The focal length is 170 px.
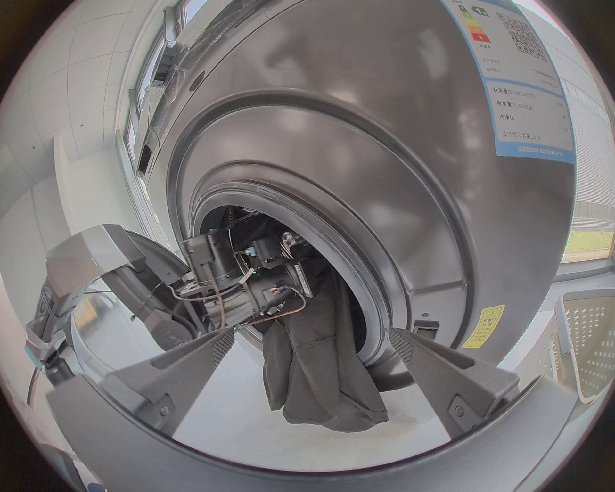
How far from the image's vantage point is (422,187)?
0.234ft

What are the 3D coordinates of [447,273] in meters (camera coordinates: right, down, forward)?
(0.087, 0.017, 0.085)

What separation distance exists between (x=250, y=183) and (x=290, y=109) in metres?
0.066

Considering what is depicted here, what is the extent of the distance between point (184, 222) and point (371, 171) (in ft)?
0.928

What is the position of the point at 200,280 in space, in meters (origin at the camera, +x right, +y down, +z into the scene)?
(-0.135, 0.043, 0.183)

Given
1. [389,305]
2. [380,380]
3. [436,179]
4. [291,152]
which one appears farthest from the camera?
[380,380]

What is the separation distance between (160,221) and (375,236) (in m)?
0.425

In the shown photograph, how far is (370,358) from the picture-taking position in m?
0.175

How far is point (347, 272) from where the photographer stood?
126mm

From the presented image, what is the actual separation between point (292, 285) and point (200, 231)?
0.153 m

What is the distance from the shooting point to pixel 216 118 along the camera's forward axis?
10.4 centimetres

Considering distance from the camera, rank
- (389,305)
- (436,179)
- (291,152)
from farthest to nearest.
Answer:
(389,305) → (291,152) → (436,179)

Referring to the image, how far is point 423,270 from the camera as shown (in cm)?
9.5

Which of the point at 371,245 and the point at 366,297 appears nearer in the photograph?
the point at 371,245

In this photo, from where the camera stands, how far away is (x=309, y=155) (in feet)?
0.305

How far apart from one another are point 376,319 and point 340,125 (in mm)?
150

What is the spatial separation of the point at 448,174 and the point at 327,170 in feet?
0.213

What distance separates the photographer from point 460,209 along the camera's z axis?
0.214 feet

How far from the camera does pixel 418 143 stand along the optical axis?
0.201 feet

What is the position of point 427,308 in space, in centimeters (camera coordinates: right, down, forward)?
(9.1, 4.9, 10.7)

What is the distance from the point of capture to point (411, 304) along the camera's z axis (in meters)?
0.114

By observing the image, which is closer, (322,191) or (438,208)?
(438,208)
